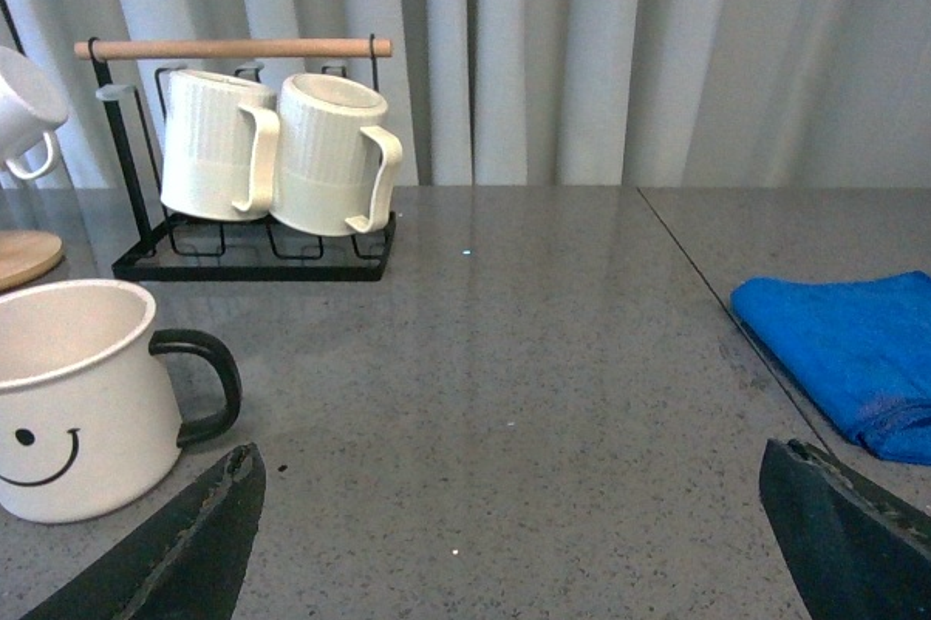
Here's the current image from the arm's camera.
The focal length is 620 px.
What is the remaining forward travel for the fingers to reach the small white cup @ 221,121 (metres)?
0.367 m
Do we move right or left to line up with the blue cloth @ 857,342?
Right
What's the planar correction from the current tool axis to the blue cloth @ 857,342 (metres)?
Right 0.251 m, down 0.136 m
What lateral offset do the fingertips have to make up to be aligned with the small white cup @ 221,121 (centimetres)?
Left 16.6 cm
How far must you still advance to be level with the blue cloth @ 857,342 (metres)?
0.251 m
